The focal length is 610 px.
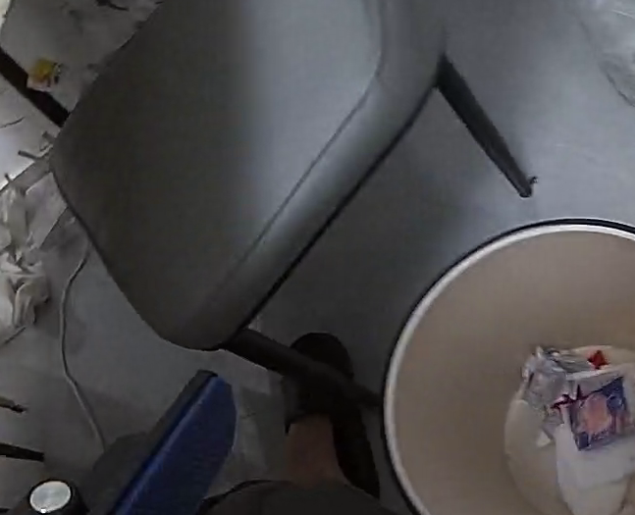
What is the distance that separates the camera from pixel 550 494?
519mm

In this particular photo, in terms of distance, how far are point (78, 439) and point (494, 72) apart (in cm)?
109.2

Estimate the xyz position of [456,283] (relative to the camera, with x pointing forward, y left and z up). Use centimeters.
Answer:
(41.7, -9.7, -1.9)

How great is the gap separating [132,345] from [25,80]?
1.949 ft

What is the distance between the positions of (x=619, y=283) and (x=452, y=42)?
75.6cm

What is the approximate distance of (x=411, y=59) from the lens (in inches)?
19.50

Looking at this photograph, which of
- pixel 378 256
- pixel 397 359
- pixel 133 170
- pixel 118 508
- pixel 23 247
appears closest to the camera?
pixel 118 508

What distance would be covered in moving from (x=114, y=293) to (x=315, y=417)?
0.64 m

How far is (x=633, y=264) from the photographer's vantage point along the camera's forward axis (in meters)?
0.38

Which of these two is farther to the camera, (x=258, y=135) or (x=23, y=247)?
(x=23, y=247)

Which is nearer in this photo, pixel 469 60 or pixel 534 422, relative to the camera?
pixel 534 422

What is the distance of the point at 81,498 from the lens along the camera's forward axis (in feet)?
0.27

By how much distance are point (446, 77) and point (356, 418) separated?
0.47 m

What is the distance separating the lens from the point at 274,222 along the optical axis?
19.36 inches

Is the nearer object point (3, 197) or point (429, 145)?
point (429, 145)

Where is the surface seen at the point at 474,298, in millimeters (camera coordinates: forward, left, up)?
(437, -116, -31)

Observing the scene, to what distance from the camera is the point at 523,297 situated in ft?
1.51

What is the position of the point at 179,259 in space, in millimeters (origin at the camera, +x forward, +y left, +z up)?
(532, 125, -3)

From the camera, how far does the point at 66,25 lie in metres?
1.16

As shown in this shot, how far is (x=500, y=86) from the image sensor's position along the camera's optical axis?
953 mm

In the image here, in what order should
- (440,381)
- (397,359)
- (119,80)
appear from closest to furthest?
(397,359), (440,381), (119,80)

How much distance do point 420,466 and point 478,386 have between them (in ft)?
0.46

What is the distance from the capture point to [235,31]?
62.5 centimetres
